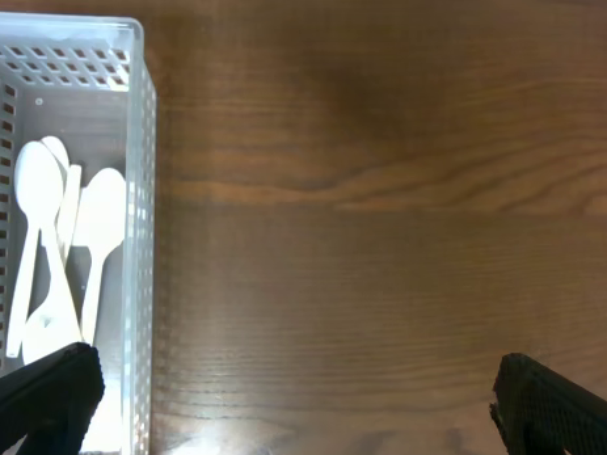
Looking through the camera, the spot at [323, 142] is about 35.4cm away.
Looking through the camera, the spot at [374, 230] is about 35.5cm away.
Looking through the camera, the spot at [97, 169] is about 33.1cm away.
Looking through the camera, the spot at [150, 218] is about 31.9cm away.
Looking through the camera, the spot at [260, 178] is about 34.7cm away.
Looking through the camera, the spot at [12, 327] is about 31.1cm away.
